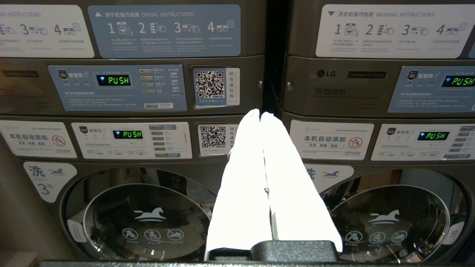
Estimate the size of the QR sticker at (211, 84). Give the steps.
Actual size ≈ 6.2 cm
Opposite edges: (196, 84), (224, 84)
Size in the image = 224 - 196 = 28 px
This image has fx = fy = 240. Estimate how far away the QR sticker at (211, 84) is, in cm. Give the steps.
Depth = focal length · actual size / size in the image = 240 · 6.2 / 28 = 53.1 cm
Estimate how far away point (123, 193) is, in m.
0.731
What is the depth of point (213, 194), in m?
0.710
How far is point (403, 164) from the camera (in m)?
0.616
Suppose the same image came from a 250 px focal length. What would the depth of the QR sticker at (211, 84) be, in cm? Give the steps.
Depth = focal length · actual size / size in the image = 250 · 6.2 / 28 = 55.4 cm
